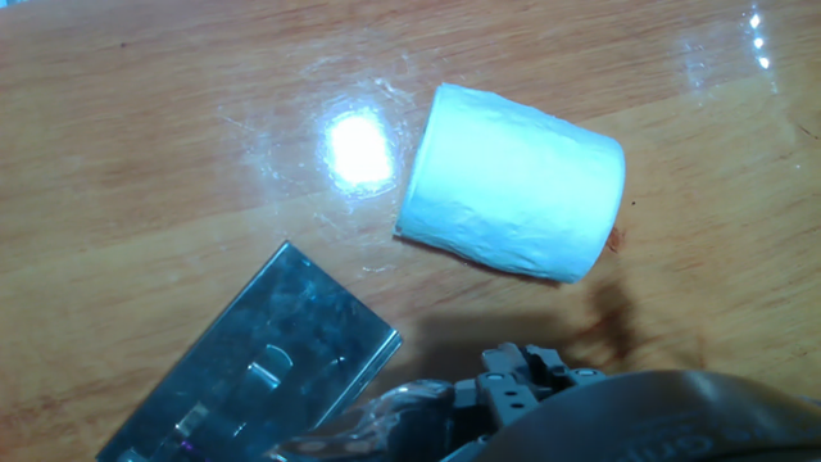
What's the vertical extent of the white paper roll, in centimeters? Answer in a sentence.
It's 8.9 cm tall.
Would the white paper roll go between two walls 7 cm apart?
Nope.
